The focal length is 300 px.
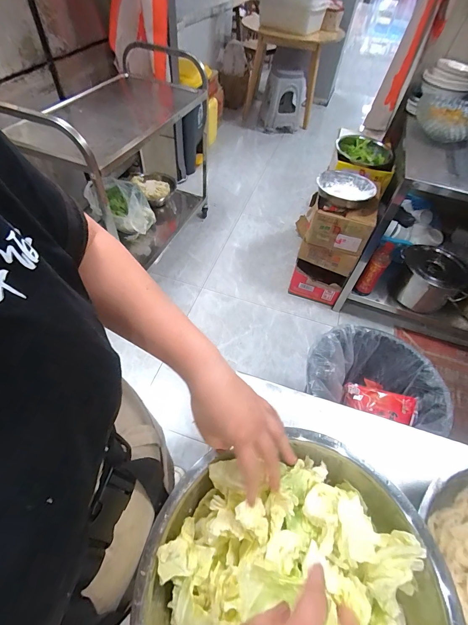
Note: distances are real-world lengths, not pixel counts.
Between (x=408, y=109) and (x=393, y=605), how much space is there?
1905 mm

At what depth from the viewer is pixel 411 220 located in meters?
1.797

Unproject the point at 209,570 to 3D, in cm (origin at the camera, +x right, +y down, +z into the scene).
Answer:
(-3.0, 30.5, 35.9)

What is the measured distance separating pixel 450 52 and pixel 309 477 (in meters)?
1.908

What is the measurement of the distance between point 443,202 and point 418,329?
97.7 cm

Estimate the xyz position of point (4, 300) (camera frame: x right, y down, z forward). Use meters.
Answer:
(-0.134, -0.007, 0.177)

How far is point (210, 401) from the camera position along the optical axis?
33.7cm

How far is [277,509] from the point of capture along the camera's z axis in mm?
369

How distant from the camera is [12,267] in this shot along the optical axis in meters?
0.186

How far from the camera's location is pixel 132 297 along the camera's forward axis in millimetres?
337

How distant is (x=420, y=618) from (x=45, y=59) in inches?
84.58

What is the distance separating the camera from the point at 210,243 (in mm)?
2060

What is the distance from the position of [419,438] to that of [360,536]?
0.268 metres

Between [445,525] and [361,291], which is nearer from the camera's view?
[445,525]

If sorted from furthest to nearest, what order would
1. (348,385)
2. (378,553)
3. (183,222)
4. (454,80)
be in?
(183,222)
(454,80)
(348,385)
(378,553)

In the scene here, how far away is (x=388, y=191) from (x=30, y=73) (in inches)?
76.03

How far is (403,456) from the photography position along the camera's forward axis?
54.1 cm

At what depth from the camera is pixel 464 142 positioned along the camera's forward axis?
1.310m

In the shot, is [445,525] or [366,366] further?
[366,366]

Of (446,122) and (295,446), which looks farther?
(446,122)

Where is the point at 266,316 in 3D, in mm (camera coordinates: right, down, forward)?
(181, 20, 1710)

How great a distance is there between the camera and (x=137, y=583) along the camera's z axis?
0.318 metres

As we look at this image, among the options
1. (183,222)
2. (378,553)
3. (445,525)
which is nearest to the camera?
(378,553)
